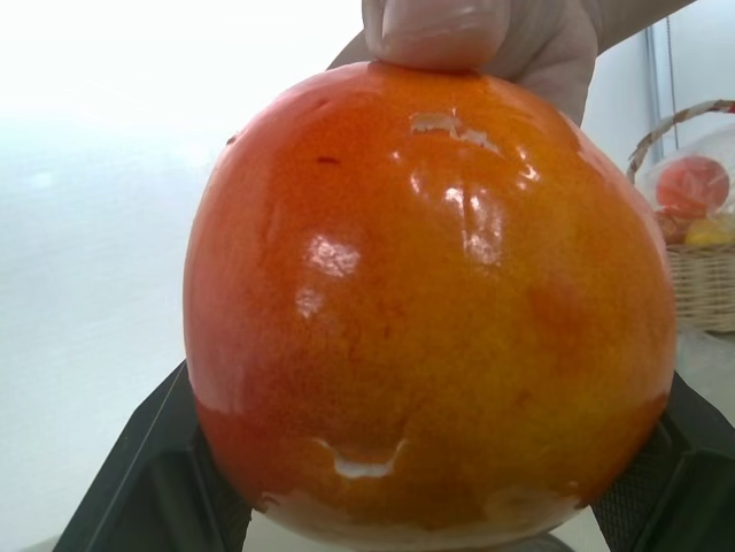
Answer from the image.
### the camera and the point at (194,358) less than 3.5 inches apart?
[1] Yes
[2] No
[1]

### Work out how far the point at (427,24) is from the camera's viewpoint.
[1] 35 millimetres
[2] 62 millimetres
[2]

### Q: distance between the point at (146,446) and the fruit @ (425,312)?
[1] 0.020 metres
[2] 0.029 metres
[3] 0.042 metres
[3]

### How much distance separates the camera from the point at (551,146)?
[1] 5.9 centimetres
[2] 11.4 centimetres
[1]

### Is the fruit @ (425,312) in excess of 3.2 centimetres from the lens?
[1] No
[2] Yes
[2]

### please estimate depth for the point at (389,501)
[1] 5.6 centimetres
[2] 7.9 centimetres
[1]

